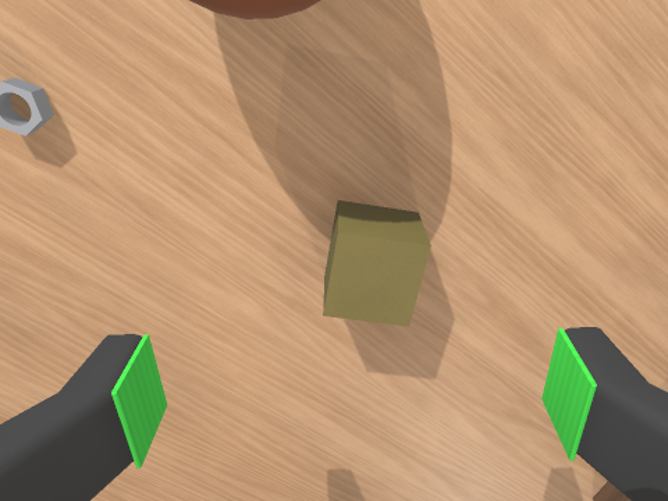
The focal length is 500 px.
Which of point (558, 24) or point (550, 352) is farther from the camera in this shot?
point (550, 352)

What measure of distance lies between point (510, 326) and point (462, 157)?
69mm

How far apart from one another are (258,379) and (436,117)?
0.384 ft

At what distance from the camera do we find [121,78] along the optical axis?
14.3 centimetres

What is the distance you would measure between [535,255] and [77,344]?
0.547 ft

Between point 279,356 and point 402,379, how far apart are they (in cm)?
4.9

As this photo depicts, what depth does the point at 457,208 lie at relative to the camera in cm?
16.0

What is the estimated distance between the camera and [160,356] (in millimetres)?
188

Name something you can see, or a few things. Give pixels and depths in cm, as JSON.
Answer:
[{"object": "block", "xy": [375, 263], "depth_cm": 14.2}, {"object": "nut", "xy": [9, 113], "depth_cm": 14.5}]

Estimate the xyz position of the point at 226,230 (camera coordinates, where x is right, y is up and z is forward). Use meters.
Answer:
(-0.035, 0.007, 0.164)

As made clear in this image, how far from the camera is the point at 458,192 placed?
15.8 centimetres

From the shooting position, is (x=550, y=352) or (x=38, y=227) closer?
(x=38, y=227)

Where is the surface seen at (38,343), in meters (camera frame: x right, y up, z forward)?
(-0.107, -0.033, 0.185)

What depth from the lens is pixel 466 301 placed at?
0.177 metres

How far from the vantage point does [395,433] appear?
0.207 metres

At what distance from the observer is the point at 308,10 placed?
0.134m

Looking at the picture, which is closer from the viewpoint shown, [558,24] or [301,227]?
[558,24]

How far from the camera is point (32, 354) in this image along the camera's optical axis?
18.8 cm
